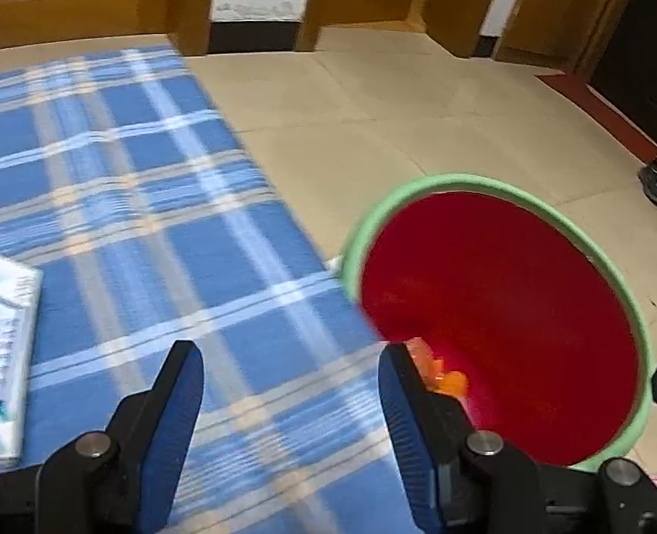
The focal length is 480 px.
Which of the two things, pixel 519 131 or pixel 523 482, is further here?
pixel 519 131

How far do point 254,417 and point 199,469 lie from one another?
1.28 inches

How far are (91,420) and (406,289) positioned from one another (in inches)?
13.17

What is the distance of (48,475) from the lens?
6.4 cm

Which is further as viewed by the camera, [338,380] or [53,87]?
[53,87]

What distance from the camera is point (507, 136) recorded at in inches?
65.12

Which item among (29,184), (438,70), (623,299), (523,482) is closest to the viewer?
(523,482)

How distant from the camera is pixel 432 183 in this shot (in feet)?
1.14

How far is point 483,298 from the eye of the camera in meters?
0.46

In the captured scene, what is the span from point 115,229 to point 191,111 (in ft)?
0.39

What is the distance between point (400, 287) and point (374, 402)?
0.25 meters

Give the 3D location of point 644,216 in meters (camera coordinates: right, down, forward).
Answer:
(1.267, -0.174, 1.590)

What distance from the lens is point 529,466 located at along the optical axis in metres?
0.07

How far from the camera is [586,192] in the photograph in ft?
5.12

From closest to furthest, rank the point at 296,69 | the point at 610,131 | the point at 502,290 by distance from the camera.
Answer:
the point at 502,290
the point at 296,69
the point at 610,131

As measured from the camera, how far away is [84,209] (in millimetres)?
234

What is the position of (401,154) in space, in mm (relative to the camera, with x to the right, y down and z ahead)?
(222, -333, 1389)

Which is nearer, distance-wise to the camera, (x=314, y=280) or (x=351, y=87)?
(x=314, y=280)

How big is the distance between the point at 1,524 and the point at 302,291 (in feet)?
0.61

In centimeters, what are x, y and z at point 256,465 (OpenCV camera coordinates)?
(-2.7, 8.0, 17.7)

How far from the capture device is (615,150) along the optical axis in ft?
6.33

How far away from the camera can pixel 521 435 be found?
424mm

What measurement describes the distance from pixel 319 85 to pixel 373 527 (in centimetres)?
154.8
